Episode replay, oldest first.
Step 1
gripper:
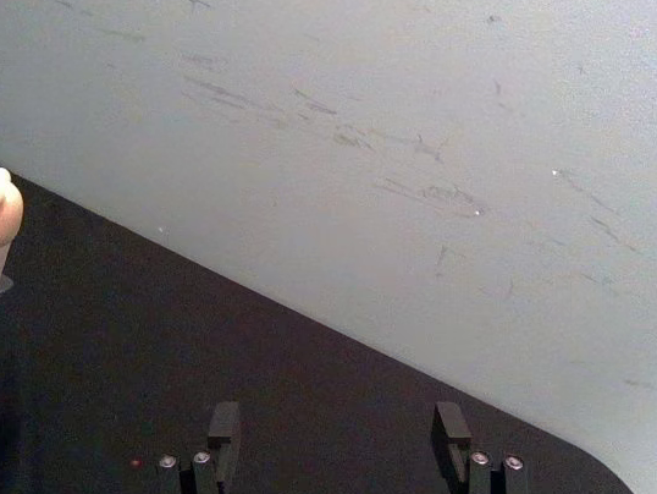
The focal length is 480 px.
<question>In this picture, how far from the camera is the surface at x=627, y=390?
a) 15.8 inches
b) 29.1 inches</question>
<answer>a</answer>
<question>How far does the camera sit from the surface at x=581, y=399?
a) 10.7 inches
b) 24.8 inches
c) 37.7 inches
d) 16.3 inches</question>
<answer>d</answer>
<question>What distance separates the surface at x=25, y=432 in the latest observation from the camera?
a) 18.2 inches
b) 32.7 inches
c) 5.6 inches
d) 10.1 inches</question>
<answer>d</answer>
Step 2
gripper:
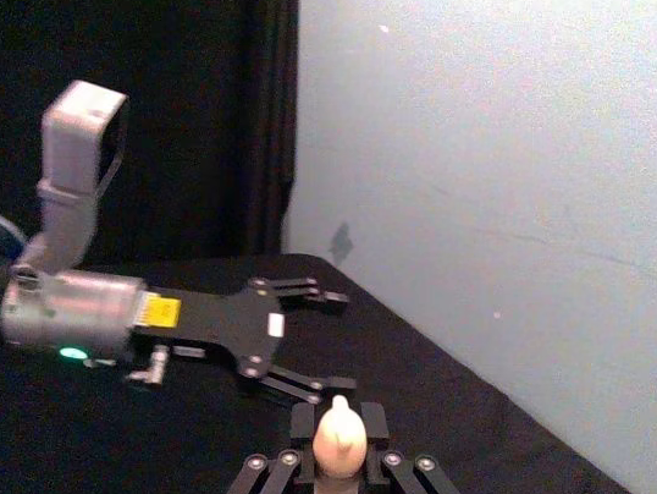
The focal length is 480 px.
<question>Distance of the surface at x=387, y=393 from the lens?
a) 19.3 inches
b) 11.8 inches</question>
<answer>a</answer>
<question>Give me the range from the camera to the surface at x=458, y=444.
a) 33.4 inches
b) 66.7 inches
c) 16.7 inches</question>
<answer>c</answer>
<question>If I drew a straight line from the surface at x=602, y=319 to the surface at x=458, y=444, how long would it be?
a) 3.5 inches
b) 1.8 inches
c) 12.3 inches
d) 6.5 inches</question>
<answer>d</answer>
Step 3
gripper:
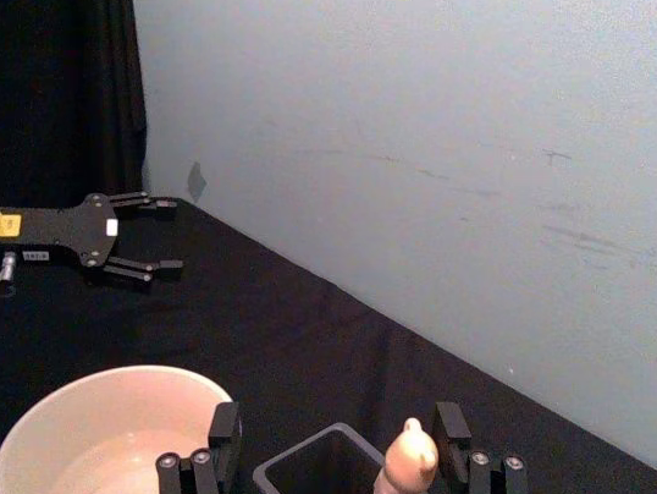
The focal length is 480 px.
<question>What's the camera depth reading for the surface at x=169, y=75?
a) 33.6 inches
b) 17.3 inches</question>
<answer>a</answer>
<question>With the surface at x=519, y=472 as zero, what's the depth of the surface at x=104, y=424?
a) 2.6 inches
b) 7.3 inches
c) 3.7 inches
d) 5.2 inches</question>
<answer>b</answer>
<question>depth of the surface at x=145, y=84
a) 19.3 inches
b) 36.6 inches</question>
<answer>b</answer>
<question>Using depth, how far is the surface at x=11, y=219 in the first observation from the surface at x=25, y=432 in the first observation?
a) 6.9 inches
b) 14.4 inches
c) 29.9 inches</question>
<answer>a</answer>
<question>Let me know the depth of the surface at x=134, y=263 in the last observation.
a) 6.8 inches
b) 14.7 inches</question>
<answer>b</answer>
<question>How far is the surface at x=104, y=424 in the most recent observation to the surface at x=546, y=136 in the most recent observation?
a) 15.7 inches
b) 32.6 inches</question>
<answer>a</answer>
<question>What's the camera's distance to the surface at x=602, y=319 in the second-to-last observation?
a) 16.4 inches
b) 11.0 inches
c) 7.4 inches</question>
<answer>a</answer>
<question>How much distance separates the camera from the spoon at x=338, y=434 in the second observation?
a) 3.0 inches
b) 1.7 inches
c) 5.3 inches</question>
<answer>c</answer>
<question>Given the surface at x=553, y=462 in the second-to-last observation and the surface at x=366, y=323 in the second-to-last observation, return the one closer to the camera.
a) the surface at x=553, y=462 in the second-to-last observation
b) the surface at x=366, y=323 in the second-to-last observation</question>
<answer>a</answer>
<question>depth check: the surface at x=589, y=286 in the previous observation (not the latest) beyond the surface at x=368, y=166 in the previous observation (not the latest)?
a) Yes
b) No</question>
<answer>b</answer>
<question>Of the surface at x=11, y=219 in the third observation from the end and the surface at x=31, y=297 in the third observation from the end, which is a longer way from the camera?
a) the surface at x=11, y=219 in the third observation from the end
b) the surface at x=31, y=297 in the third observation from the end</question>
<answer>b</answer>
